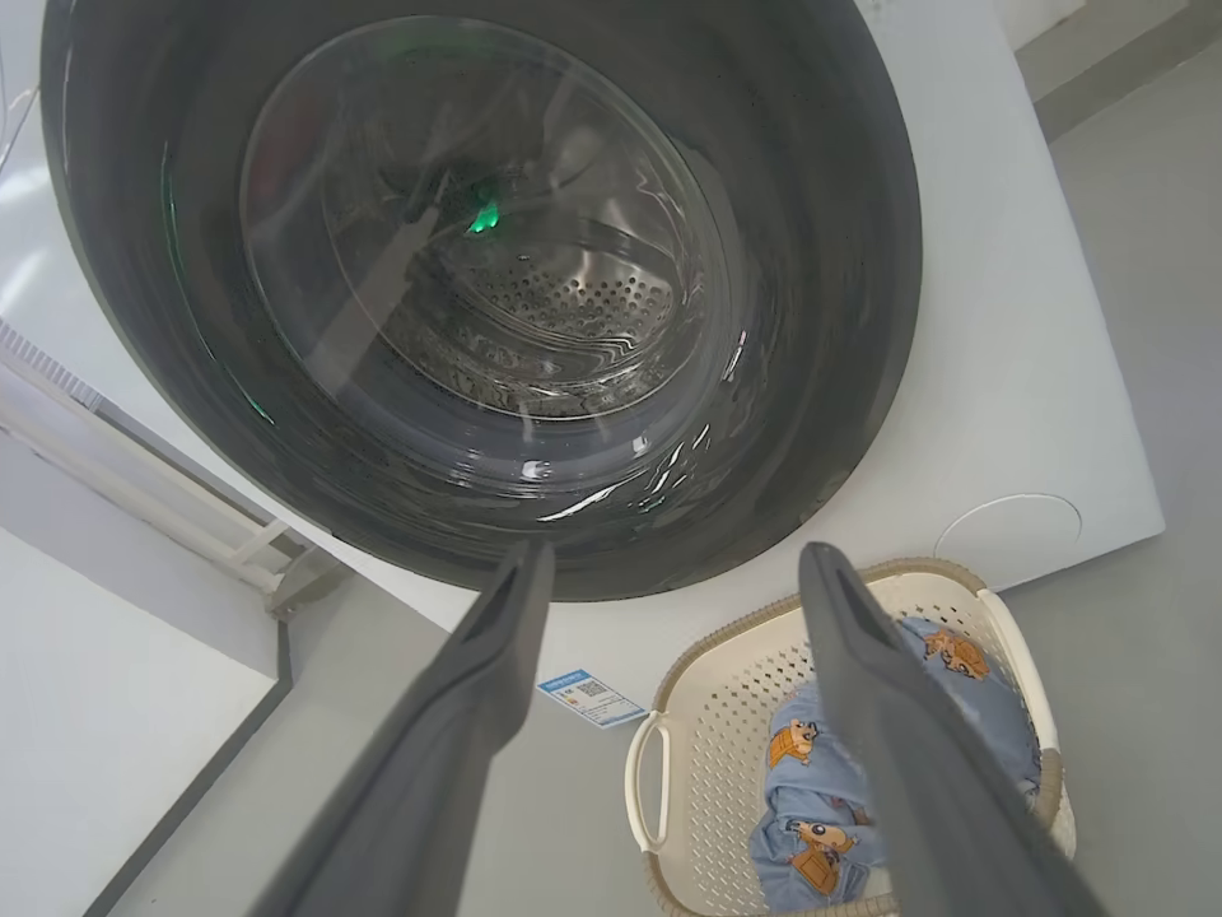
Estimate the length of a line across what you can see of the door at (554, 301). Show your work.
Physical size ≈ 47.0 cm
Edges: (101, 301), (918, 301)
Size in pixels = 918 − 101 = 817 px
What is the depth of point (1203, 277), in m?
0.640
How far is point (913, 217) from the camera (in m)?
0.289
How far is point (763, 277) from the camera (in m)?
0.338
